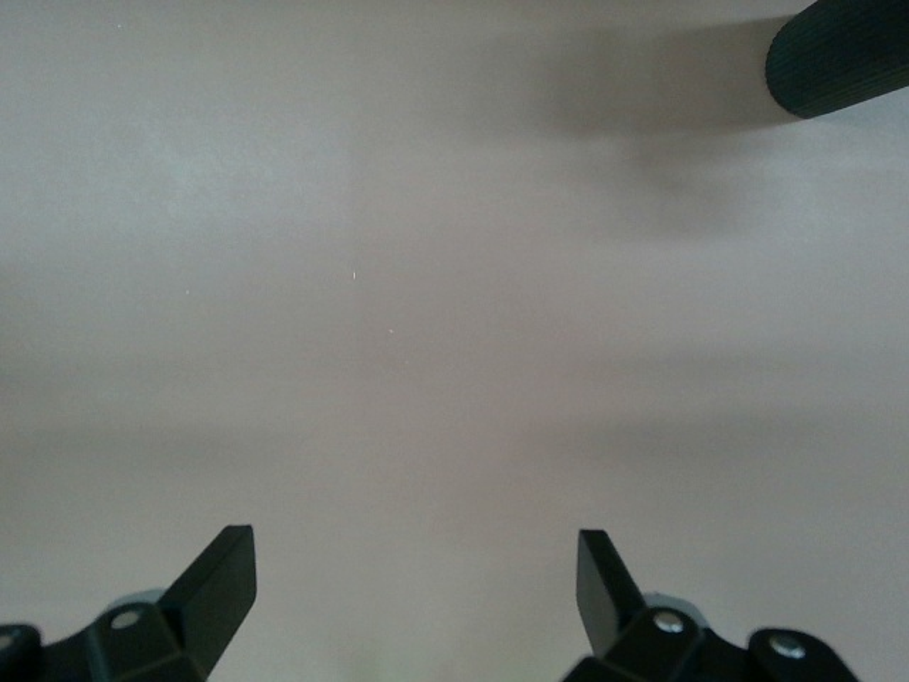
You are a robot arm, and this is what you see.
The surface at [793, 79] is 4.5 centimeters above the table.
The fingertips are 41.2 centimeters off the table.
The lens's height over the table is 56.2 centimeters.
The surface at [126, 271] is 0.0 centimeters above the table.
